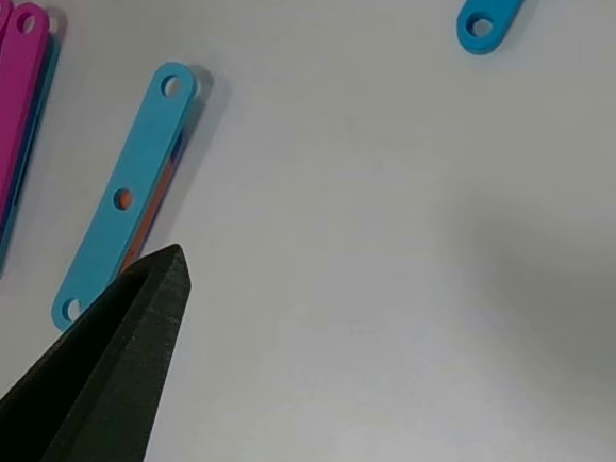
How far away does the spot at x=606, y=115 sit from the point where this was shot?
Options: 0.240 metres | 0.507 metres
0.240 metres

How far away does the spot at x=436, y=355 sit from the point where this was shot?
Options: 0.249 metres | 0.155 metres
0.249 metres

How far away does the spot at x=551, y=182 sit from the point where this was shot?
Options: 0.243 metres | 0.482 metres
0.243 metres

How far away does the spot at x=496, y=306 sit from the point where this was shot?
Options: 0.243 metres | 0.051 metres | 0.111 metres
0.243 metres

How far away does the spot at x=565, y=228 sit from the point where this was shot?
Options: 0.485 metres | 0.239 metres | 0.987 metres
0.239 metres

How far away does the spot at x=195, y=4 sit from the point where this was shot?
Options: 0.164 metres | 0.313 metres
0.313 metres

From the camera, how far is the spot at x=342, y=246?
Options: 0.270 metres | 0.140 metres | 0.037 metres | 0.072 metres
0.270 metres

In the actual world, the spot at x=606, y=115 is how far from the spot at x=551, y=182?
Options: 0.016 metres | 0.031 metres
0.031 metres

